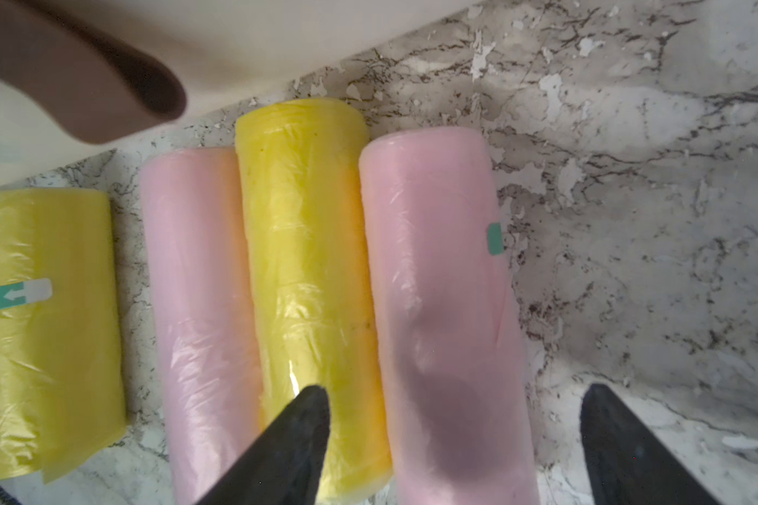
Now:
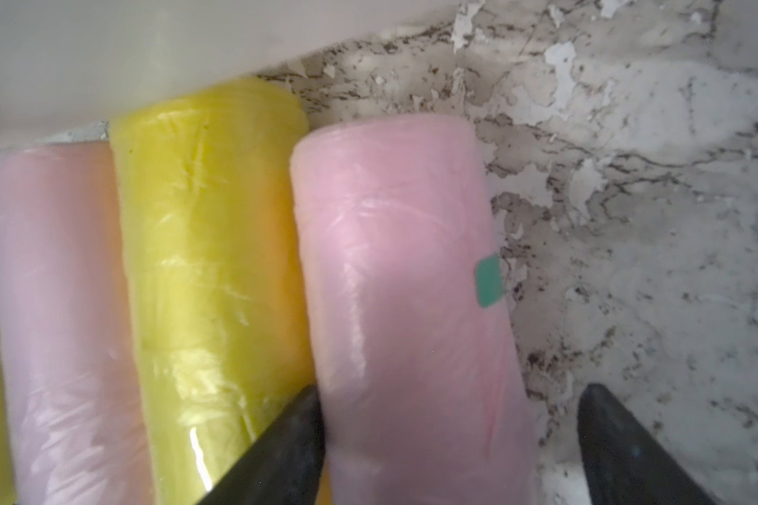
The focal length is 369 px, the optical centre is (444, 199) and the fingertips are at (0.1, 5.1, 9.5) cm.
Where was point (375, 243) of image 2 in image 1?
[418, 210]
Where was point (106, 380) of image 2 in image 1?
[231, 315]
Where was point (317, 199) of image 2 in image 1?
[377, 182]
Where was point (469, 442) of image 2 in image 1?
[481, 342]
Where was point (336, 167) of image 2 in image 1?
[390, 160]
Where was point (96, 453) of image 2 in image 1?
[224, 365]
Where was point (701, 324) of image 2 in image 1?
[656, 278]
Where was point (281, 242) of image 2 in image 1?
[349, 217]
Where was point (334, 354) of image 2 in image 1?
[394, 284]
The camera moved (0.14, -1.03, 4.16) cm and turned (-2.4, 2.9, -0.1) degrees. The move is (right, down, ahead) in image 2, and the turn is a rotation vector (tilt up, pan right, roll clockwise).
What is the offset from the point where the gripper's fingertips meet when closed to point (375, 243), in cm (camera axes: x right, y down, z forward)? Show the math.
Same point in image 1: (418, 210)
Lens distortion: small
With the camera's turn undone = (418, 210) rotated by (2.4, -2.9, 0.1) degrees = (399, 194)
Disparity in y = 194 - 243 = -49 px
Pixels from centre = 194 - 199 = -5 px
Depth = (focal length · move down - pixels from centre · move ahead) / disparity = (369 · (-1.03) - (-5) · 4.16) / (-49) = (-380.07 - (-20.8)) / (-49) = -359.27 / (-49) = 7.3 cm
Right of the camera = (x - centre x) · depth / focal length = (375 - 444) · 7.3 / 369 = -1.4 cm
Down from the camera = (y - centre y) · depth / focal length = (243 - 199) · 7.3 / 369 = 0.9 cm
From the fingertips = (right, down, depth) - fingertips = (-1.4, 0.9, 7.3) - (0.1, 5.1, 9.5) = (-1.5, -4.2, -2.2) cm
Between the fingers? no
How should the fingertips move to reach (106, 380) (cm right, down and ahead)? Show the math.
Same point in image 1: (231, 315)
Lens distortion: small
With the camera's turn undone = (231, 315) rotated by (2.4, -2.9, 0.1) degrees = (208, 301)
Disparity in x = 208 - 106 = 102 px
Pixels from centre = 208 - 444 = -236 px
Depth = (focal length · move right - pixels from centre · move ahead) / disparity = (369 · 0.14 - (-236) · 4.16) / 102 = (51.66 - (-981.76)) / 102 = 1033.42 / 102 = 10.1 cm
Right of the camera ≈ -9.3 cm
Down from the camera ≈ 4.6 cm
From the fingertips = (right, down, depth) - fingertips = (-9.3, 4.6, 10.1) - (0.1, 5.1, 9.5) = (-9.4, -0.5, 0.6) cm
Between the fingers? no
